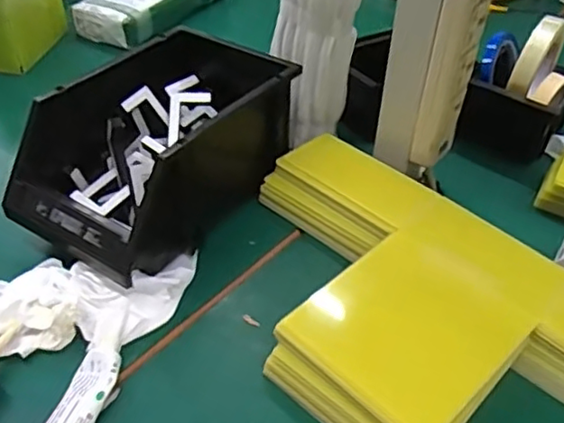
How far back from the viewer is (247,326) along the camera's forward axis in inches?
20.24

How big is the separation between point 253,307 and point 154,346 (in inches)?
3.49

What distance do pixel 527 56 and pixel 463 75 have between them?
0.16 metres

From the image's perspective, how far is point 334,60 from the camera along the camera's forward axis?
0.61 meters

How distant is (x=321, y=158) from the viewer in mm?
609

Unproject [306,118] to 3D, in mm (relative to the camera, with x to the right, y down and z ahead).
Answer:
(25, -97, 659)

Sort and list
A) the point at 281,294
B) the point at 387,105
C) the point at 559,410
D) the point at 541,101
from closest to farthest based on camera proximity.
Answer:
the point at 559,410 → the point at 281,294 → the point at 387,105 → the point at 541,101

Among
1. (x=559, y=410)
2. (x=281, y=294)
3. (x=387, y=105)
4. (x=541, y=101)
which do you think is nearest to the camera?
(x=559, y=410)

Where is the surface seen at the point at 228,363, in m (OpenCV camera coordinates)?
(-0.042, 0.120, 0.489)

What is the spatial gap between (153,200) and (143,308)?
89 mm

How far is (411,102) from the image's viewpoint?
1.908 feet

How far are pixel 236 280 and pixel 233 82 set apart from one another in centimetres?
24.6

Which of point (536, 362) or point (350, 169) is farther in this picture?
point (350, 169)

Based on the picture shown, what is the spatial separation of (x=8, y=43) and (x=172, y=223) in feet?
1.43

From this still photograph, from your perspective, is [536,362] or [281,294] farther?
[281,294]

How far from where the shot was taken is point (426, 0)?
520 mm

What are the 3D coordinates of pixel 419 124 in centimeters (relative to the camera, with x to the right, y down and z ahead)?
(12.8, -8.1, 58.7)

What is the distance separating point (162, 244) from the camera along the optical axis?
1.761 ft

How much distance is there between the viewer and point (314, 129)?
0.67m

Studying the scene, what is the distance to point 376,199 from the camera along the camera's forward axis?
57.9 cm

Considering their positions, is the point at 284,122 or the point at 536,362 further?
the point at 284,122

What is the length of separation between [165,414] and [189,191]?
185 mm

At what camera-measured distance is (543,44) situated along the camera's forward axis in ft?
2.16
